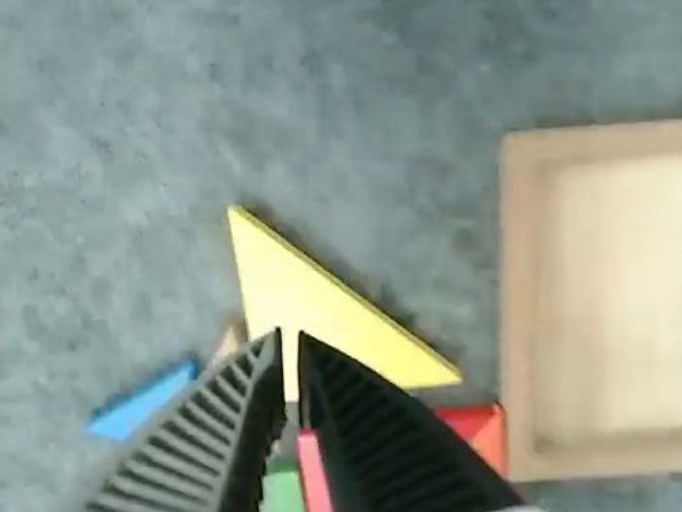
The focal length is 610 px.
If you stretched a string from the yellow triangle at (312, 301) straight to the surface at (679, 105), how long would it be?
5.3 inches
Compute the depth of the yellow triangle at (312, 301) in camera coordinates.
8.1 inches
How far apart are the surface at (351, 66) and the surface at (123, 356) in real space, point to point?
5.0 inches
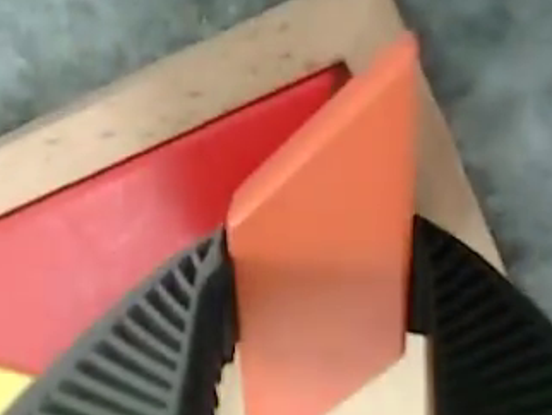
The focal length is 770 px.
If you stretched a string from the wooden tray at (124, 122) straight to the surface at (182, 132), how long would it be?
0.4 inches
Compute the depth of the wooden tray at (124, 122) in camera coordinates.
5.1 inches
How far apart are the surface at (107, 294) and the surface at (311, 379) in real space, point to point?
1.6 inches
